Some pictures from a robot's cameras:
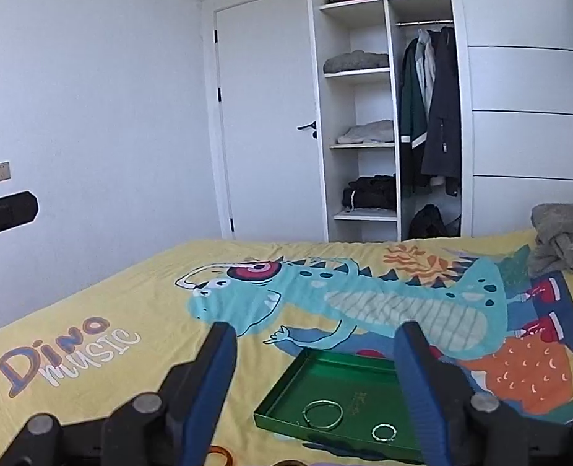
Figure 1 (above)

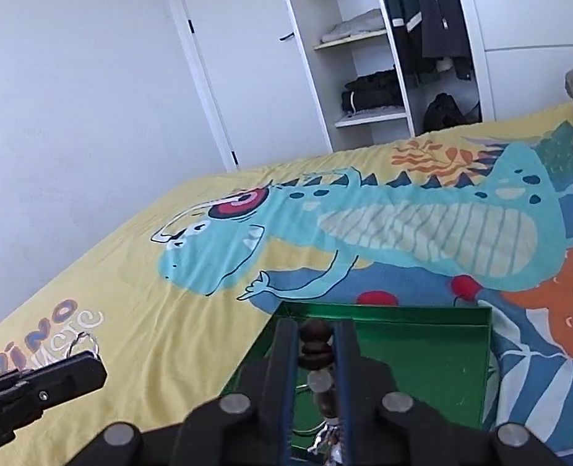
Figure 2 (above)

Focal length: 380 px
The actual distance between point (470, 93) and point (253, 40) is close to 1.4 m.
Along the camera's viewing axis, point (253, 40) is 2.2 m out.
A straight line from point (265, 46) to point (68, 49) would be 1.2 m long.
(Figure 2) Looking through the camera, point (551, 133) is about 0.8 m away.
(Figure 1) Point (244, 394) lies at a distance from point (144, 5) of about 2.5 m.
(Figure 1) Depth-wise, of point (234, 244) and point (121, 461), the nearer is point (121, 461).
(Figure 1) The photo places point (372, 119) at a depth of 2.3 m.
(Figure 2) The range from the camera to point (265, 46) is 2.2 m.
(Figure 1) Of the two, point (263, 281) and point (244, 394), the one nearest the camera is point (244, 394).
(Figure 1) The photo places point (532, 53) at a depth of 1.3 m.
